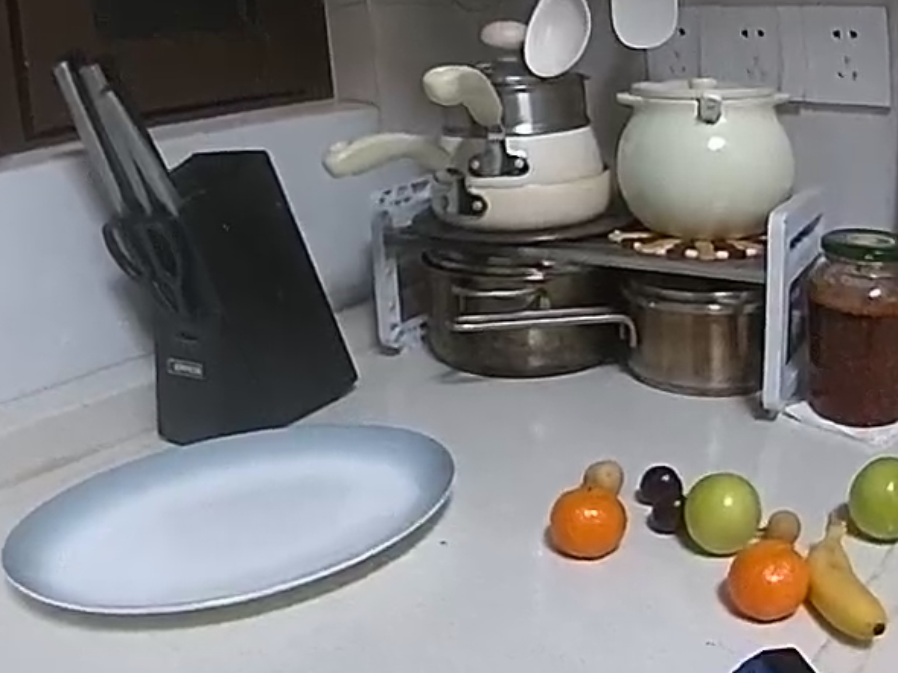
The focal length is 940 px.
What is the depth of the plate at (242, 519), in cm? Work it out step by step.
Real size ≈ 30.5 cm
Opposite edges: (4, 566), (453, 477)
Apparent size = sqrt((453 - 4)^2 + (566 - 477)^2) = 458 px
Distance = focal length * real size / apparent size = 940 * 30.5 / 458 = 62.6 cm
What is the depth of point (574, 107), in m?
0.811
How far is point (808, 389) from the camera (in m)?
0.704
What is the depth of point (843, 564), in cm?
45.9
